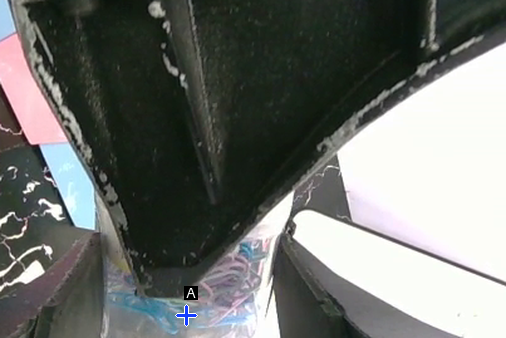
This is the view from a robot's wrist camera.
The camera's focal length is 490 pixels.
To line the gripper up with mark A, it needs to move 0.1cm left.
